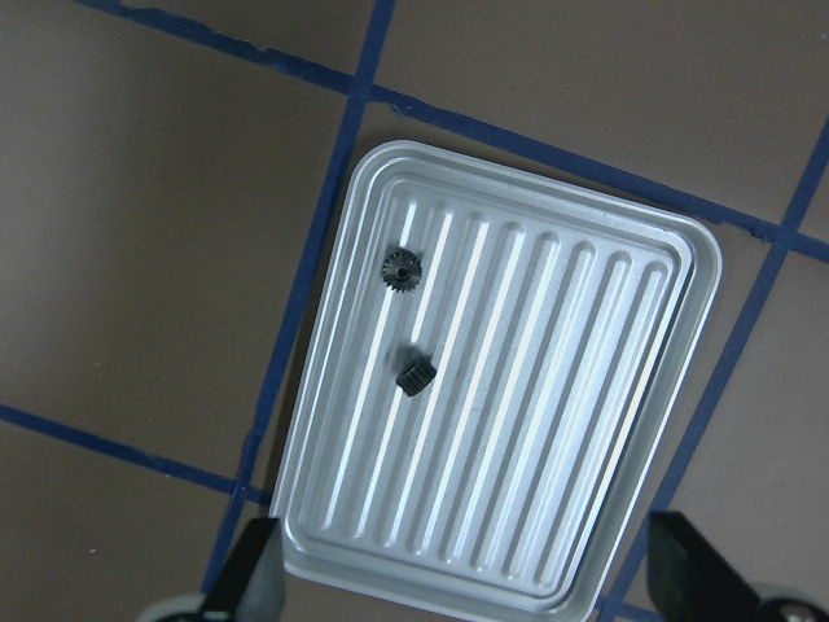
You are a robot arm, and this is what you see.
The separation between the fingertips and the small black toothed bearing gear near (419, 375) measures 16.9 cm.
